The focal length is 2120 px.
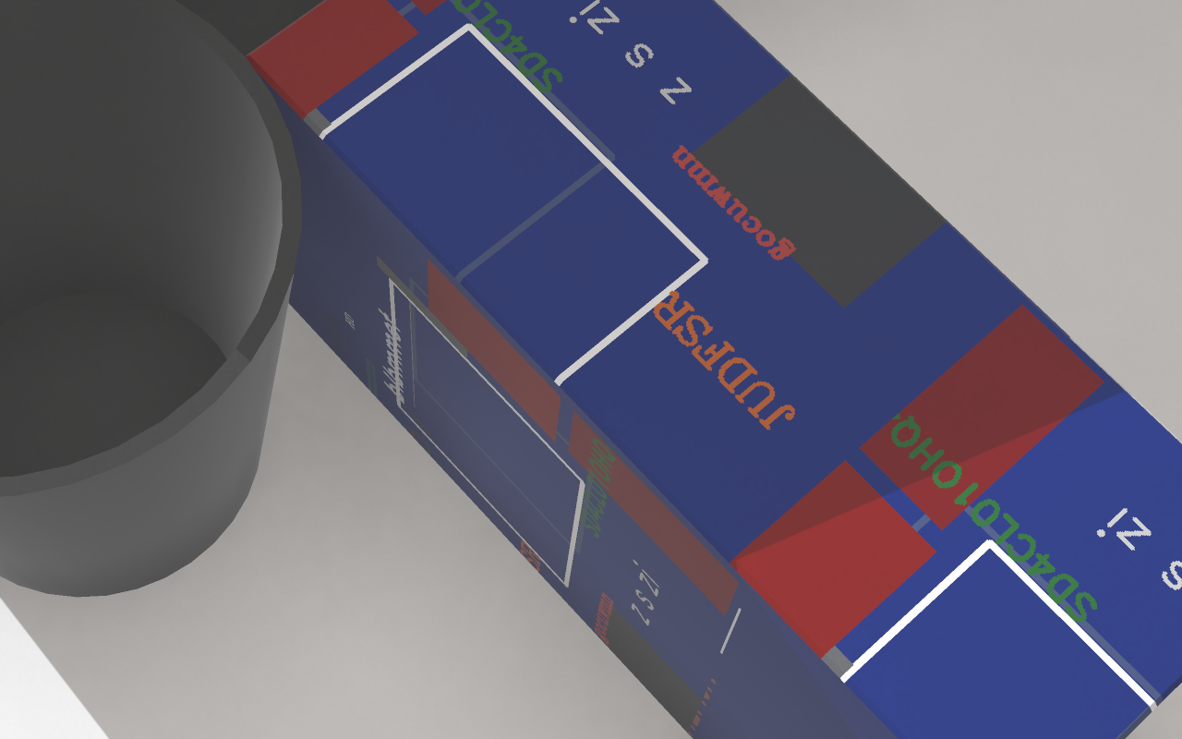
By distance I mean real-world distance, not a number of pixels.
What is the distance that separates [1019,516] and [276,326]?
0.116 m

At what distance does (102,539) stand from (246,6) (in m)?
0.109

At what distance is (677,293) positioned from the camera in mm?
324

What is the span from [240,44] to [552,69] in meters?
0.092

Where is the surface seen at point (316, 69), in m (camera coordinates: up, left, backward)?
(0.048, 0.044, -0.336)

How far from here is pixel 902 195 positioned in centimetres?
33.3

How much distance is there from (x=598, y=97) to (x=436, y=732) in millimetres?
125

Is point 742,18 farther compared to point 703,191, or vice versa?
point 742,18

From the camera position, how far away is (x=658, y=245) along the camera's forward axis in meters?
0.327

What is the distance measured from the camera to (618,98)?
33.7cm

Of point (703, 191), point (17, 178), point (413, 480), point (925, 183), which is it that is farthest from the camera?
point (925, 183)

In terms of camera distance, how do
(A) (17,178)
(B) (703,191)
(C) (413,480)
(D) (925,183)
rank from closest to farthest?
(B) (703,191) → (A) (17,178) → (C) (413,480) → (D) (925,183)

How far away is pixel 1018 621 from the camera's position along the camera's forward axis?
1.007 ft

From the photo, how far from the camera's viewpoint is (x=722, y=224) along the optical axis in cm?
33.0

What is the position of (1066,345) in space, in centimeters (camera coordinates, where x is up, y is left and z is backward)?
(0.4, -7.3, -32.5)

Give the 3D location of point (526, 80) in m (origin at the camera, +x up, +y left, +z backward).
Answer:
(0.046, 0.010, -0.338)

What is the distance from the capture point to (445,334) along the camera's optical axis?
34.8 centimetres

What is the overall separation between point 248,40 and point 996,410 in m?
0.168

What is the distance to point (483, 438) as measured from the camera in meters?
0.371

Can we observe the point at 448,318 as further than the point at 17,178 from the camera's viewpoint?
No

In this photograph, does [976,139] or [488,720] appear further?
[976,139]

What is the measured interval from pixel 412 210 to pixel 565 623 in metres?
0.104

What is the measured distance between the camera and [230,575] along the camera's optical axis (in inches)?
15.68
